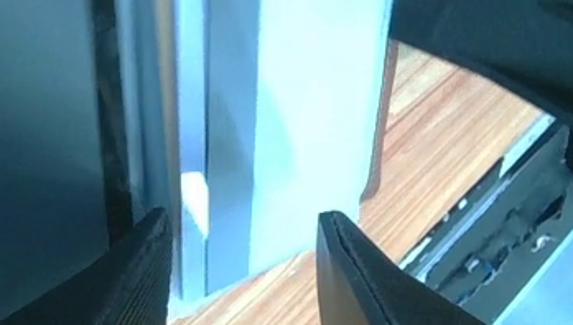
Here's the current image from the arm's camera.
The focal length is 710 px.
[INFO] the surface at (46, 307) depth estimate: 9 centimetres
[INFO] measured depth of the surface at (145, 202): 15 centimetres
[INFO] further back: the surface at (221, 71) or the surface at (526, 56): the surface at (526, 56)
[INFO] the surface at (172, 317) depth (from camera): 17 centimetres
